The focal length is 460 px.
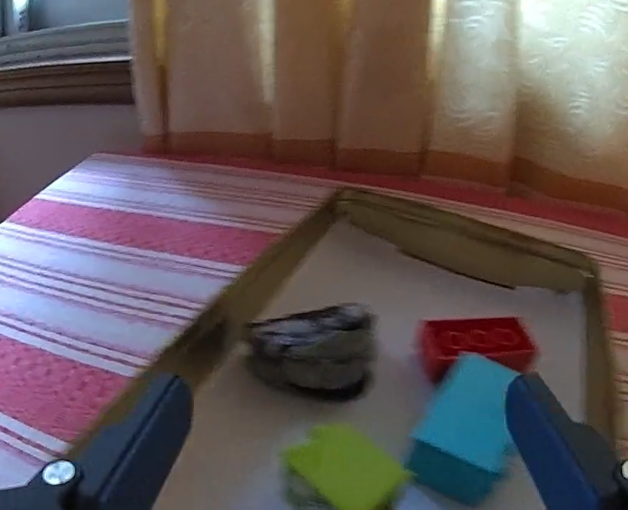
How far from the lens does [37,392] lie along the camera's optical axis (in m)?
0.21

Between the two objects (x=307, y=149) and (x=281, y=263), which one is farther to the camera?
(x=307, y=149)

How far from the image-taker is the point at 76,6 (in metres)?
0.57

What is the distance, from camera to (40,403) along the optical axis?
0.21 m

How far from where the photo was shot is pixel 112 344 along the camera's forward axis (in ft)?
0.82

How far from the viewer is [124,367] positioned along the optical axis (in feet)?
0.78

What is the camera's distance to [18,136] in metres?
0.56

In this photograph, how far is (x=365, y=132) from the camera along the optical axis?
1.479 ft

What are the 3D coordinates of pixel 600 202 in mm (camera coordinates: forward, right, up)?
(446, 331, 62)

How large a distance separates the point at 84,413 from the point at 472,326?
220 millimetres

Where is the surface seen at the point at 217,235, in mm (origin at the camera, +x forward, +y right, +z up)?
(362, -79, 16)

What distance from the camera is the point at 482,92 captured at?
0.40 metres

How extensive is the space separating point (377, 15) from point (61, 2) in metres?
0.54

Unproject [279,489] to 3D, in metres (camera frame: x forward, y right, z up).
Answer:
(0.178, -0.016, -0.102)

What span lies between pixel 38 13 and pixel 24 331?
623mm

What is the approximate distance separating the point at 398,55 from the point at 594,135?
22.7 cm

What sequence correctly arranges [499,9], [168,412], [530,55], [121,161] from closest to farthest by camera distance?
1. [168,412]
2. [499,9]
3. [530,55]
4. [121,161]

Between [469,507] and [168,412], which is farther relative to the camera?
[469,507]

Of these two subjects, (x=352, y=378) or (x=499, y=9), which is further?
(x=499, y=9)

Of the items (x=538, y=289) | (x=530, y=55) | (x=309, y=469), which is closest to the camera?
(x=309, y=469)

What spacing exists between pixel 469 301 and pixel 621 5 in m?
0.34

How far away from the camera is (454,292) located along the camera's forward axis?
305mm

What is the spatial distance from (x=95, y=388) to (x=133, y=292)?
0.281 feet
